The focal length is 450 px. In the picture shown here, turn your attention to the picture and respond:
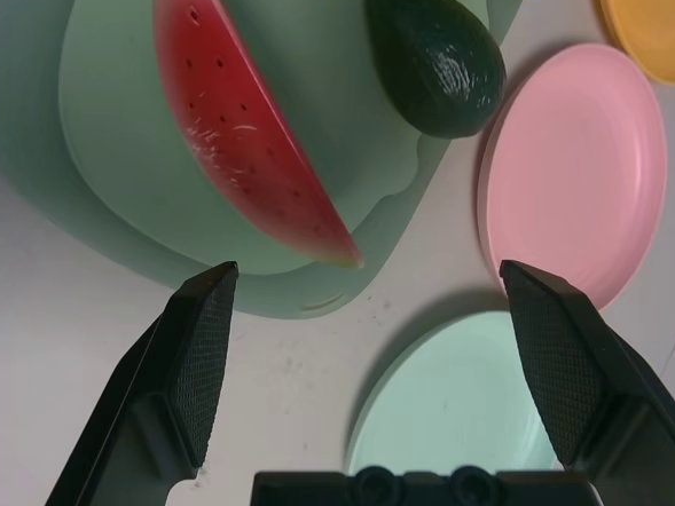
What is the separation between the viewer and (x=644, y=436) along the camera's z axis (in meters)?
0.074

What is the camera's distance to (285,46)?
0.228m

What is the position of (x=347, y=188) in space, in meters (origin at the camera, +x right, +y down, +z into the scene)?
(0.006, -0.036, 0.254)

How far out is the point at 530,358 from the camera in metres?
0.108

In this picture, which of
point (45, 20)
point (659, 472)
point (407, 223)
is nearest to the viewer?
point (659, 472)

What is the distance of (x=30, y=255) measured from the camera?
0.649 feet

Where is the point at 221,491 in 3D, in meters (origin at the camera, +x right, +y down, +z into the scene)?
(-0.065, 0.134, 0.252)

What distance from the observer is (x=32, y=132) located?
0.190 meters

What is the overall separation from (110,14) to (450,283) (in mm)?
237

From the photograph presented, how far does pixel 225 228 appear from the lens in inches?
9.07

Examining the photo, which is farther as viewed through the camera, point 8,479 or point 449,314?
point 449,314

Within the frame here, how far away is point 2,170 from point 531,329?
8.33 inches

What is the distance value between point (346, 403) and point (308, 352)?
0.146ft

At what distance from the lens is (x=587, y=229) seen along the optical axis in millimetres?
340

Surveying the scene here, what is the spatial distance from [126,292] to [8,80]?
10.3 cm

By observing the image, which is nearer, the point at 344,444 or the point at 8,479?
the point at 8,479

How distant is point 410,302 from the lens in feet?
0.934

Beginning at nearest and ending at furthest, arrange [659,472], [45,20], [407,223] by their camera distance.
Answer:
1. [659,472]
2. [45,20]
3. [407,223]

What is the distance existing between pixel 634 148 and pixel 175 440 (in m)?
0.386

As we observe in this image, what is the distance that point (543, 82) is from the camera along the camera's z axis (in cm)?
29.5

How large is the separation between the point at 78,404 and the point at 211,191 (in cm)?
12.2

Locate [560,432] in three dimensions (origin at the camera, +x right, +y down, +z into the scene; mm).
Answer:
(46, 37, 92)

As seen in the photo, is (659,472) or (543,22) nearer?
(659,472)
